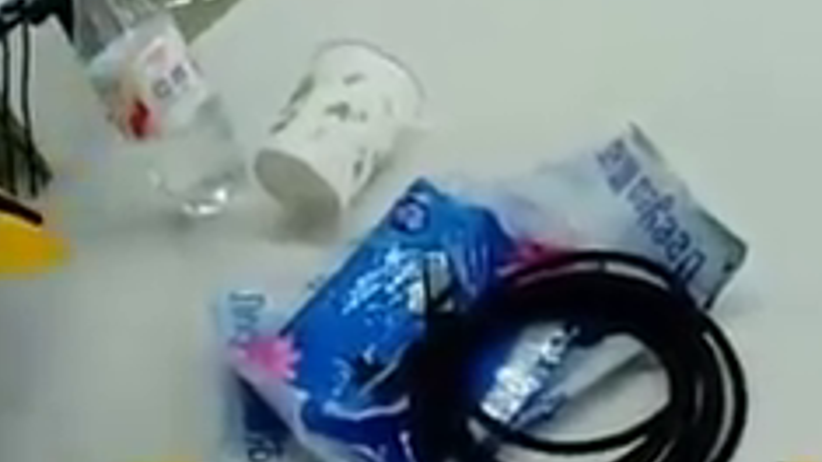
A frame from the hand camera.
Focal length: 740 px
camera to the cup @ (358, 99) distance pls
(in m)
Roughly 0.381 m.
How wide should I open the fingers to get around the cup @ (358, 99)? (in m)
It measures about 0.059 m.
Depth of the bottle @ (148, 82) from the viewer? (in m)
About 0.379 m.
